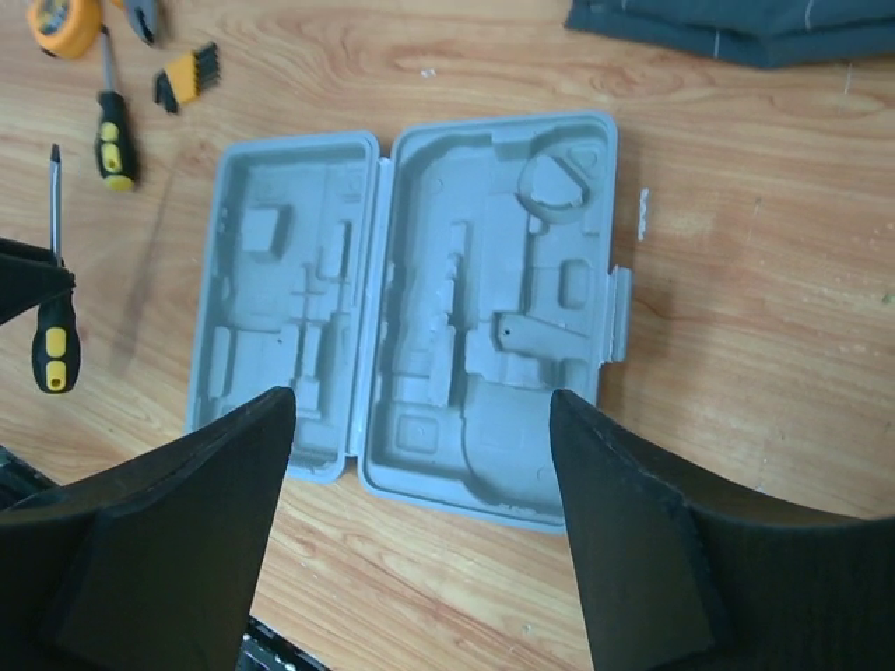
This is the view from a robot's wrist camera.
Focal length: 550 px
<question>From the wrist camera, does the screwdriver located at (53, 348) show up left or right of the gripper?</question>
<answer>left</answer>
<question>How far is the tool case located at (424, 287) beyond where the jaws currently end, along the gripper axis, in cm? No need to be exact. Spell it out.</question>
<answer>fourteen centimetres</answer>
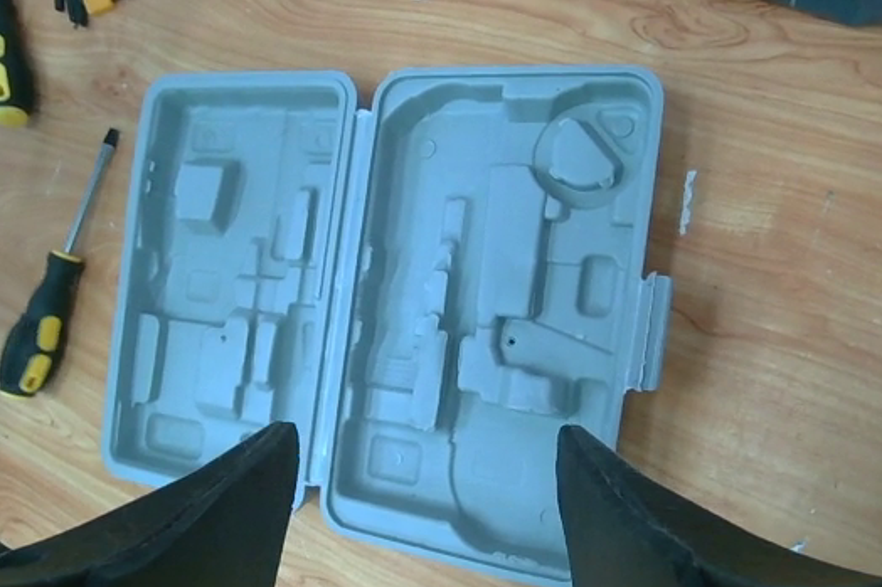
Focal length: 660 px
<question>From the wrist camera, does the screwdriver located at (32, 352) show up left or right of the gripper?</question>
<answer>left</answer>
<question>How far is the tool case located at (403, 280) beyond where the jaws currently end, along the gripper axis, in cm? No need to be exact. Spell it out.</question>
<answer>thirteen centimetres</answer>
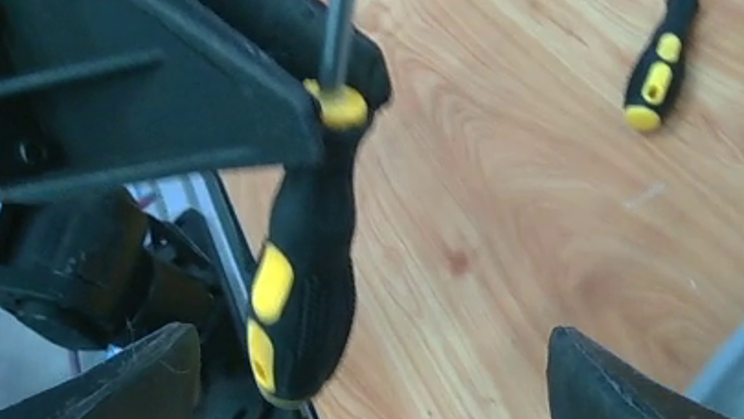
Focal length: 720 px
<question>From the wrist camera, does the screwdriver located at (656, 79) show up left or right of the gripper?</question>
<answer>right</answer>
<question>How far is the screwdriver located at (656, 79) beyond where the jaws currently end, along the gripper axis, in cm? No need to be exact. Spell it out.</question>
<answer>twenty-one centimetres</answer>
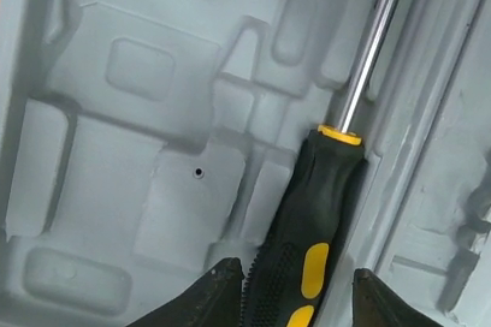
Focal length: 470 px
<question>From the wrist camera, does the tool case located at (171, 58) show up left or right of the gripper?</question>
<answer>left</answer>
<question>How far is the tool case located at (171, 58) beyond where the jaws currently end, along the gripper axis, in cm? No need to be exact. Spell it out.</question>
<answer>five centimetres</answer>
